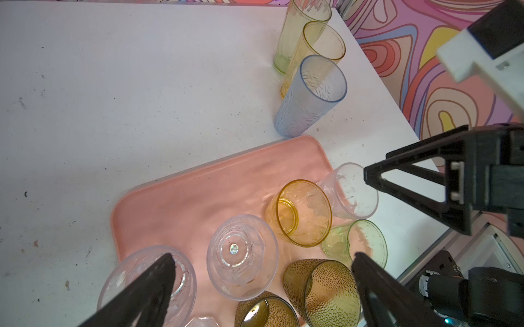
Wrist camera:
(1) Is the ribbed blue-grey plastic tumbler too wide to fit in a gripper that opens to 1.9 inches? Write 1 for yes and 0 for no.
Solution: 1
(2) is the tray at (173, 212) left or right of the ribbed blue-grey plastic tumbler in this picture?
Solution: Left
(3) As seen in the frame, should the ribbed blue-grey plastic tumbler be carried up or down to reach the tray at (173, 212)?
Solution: Down
